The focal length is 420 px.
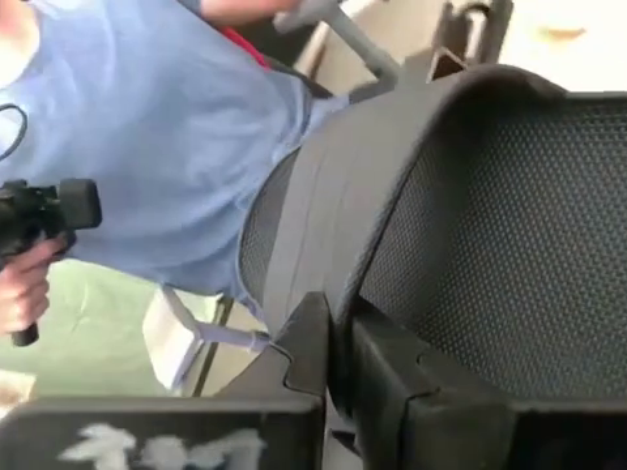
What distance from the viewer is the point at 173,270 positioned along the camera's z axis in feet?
2.22

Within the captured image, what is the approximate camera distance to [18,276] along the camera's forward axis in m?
0.40

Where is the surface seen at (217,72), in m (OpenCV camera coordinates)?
(-0.144, -0.243, 0.628)

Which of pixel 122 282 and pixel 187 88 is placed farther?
pixel 122 282

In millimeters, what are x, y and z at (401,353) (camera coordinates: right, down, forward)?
(15, 20, 72)

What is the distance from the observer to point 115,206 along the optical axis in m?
0.60

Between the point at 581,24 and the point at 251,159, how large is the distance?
1.602 feet

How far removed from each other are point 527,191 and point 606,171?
0.87 inches

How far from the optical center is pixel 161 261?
656 mm

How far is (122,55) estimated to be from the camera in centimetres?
57.2

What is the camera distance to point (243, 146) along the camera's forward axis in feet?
2.13

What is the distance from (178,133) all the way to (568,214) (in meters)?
0.57

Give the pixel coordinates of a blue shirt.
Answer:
[133, 144]

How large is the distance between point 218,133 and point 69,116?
20.3cm

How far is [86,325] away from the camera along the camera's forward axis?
1.69m

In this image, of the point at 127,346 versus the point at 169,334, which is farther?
the point at 127,346

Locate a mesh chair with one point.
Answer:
(551, 223)

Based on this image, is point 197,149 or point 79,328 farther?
point 79,328

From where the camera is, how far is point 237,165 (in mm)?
646
